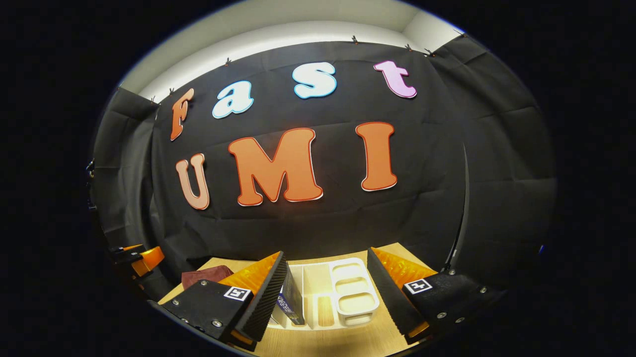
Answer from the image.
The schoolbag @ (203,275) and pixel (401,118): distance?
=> 109.6 centimeters
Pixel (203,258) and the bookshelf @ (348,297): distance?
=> 89.1 centimeters
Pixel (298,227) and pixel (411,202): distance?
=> 50.6 centimeters
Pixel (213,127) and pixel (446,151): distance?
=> 106.0 centimeters
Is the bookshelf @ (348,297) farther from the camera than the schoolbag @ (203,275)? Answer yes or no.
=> no
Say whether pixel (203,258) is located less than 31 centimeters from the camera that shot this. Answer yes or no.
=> no
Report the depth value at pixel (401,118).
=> 53.3 centimeters
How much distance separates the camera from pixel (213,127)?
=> 54.5 centimeters
